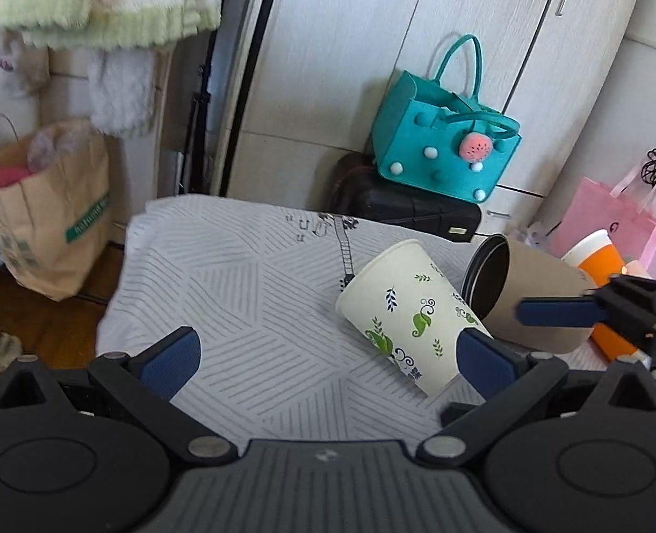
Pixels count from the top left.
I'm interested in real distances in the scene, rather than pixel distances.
**Question:** I want to know how far point (140, 51) is from point (643, 246).
**Answer:** approx. 122.6 cm

**Question:** What's the camera depth reading for point (140, 51)?
**Answer:** approx. 67.6 cm

**Question:** Can you tell if point (541, 376) is closer to the camera than point (346, 42)?
**Answer:** yes

**Question:** distance from camera to point (476, 12)?
**Answer:** approx. 75.8 cm

**Question:** Depth estimate for point (330, 405), please.
**Answer:** approx. 21.3 cm

**Question:** Point (643, 246) is how far from the camera?
**Answer:** approx. 74.5 cm

